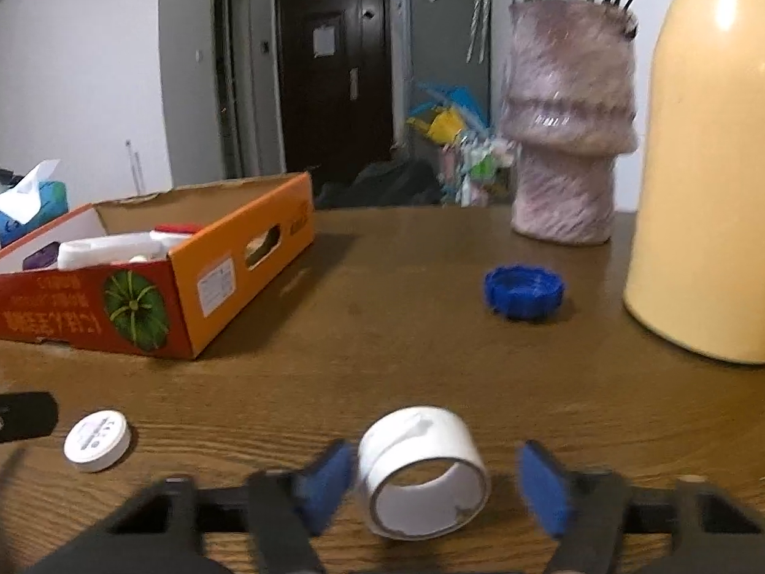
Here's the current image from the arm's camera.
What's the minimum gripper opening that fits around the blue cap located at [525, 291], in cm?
5.3
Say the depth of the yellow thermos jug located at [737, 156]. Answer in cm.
19.6
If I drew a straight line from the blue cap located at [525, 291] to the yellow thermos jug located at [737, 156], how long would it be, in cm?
16.4
